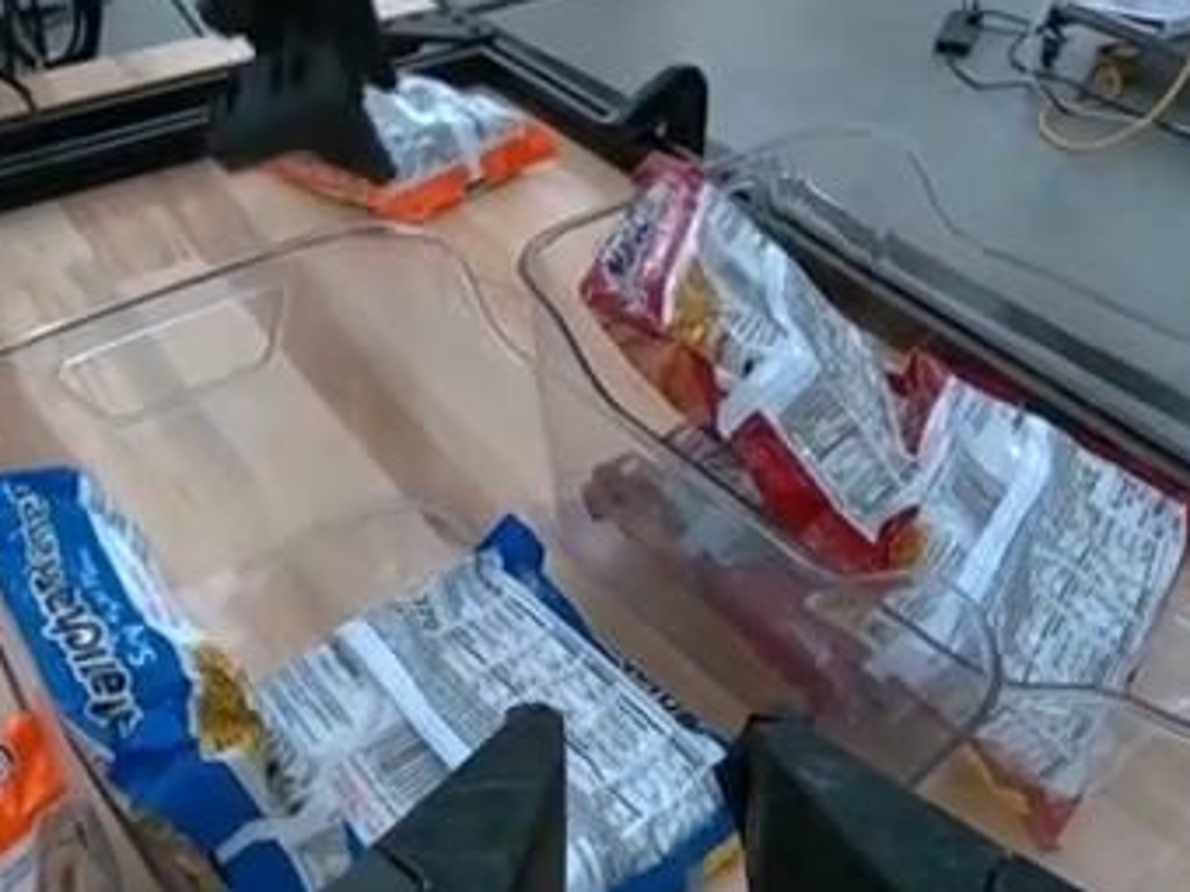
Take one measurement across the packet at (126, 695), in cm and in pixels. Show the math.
Physical span ~ 3.2 cm
Edges: (71, 730), (211, 643)
Apparent span = sqrt((211 - 71)**2 + (730 - 643)**2) = 165 px
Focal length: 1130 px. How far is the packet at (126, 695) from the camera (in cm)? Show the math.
Depth = focal length * physical span / apparent span = 1130 * 3.2 / 165 = 21.9 cm
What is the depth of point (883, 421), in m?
0.318
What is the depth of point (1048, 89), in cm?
269.1
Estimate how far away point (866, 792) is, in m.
0.083
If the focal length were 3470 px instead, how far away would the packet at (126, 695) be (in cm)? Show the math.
Depth = focal length * physical span / apparent span = 3470 * 3.2 / 165 = 67.3 cm
